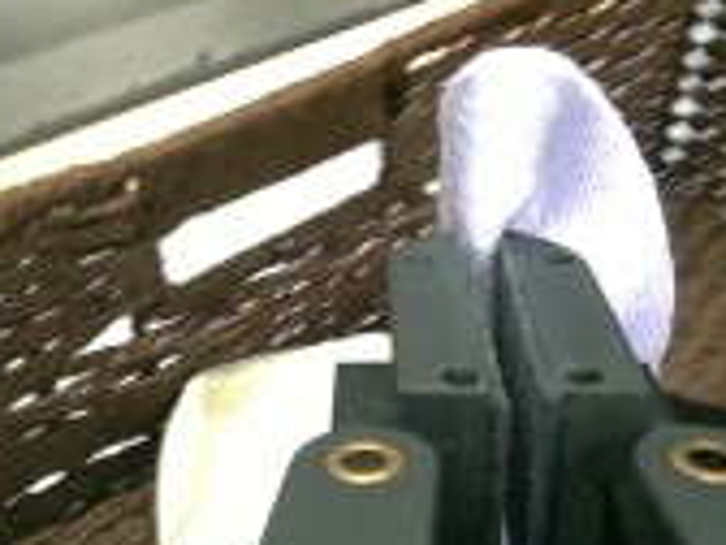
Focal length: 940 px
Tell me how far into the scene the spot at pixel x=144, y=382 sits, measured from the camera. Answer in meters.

I'd estimate 0.275 m.

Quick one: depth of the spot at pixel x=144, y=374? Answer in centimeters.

Estimated at 27.4 cm.

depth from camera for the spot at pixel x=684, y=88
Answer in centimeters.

I'd say 36.8 cm.

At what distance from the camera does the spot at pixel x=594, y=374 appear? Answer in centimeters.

The camera is 8.1 cm from the spot at pixel x=594, y=374.

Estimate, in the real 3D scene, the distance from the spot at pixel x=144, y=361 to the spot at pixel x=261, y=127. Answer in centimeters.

That's roughly 7.5 cm.

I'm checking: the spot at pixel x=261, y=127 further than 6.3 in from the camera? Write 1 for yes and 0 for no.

1

